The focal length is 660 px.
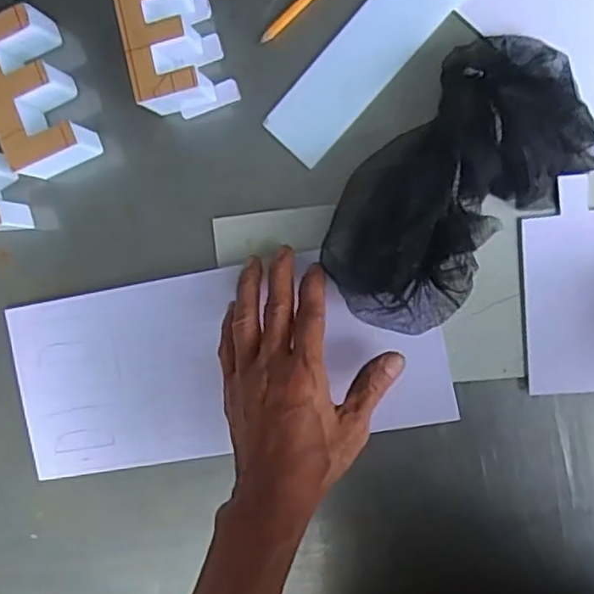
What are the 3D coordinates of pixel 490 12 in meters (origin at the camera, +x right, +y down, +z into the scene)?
(0.136, -0.200, 0.462)

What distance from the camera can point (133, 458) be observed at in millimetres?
513

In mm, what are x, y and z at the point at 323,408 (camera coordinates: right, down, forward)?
(17, 70, 413)

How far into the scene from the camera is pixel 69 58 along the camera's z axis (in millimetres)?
550

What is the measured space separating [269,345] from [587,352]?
0.732ft

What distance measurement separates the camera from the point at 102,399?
520 mm

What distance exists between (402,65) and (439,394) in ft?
0.78

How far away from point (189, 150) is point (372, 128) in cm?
14.0

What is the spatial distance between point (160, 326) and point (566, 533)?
1.101 feet

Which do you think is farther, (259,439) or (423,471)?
(423,471)

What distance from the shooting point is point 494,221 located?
0.46 metres

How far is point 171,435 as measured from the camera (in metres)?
0.51

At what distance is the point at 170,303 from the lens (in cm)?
50.6

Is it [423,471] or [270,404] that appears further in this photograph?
[423,471]

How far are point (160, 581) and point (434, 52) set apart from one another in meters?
0.46

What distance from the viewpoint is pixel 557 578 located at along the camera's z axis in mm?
469

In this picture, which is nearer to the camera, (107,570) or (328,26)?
(328,26)

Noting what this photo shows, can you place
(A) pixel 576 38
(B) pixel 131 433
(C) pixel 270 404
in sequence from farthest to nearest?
(B) pixel 131 433 → (A) pixel 576 38 → (C) pixel 270 404

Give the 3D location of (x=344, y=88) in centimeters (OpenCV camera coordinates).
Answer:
(3.5, -15.2, 48.3)

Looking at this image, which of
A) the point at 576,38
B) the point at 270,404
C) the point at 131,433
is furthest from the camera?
the point at 131,433

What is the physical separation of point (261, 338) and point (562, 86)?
0.26 metres

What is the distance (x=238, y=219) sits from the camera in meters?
0.50

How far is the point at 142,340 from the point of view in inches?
20.11
